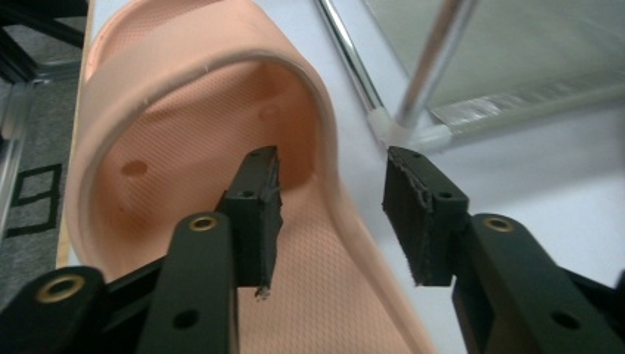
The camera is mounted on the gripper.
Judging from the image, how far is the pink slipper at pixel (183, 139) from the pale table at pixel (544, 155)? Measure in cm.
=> roughly 18.3cm
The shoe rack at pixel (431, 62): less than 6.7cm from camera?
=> nope
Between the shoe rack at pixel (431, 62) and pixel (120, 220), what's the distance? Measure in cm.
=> roughly 13.1cm
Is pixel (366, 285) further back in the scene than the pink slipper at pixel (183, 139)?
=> nope
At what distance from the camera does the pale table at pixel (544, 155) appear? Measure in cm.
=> roughly 16.7cm
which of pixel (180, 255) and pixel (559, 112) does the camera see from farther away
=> pixel (559, 112)
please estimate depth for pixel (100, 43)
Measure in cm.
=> roughly 15.5cm
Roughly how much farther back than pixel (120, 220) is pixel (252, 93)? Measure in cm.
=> roughly 3.3cm
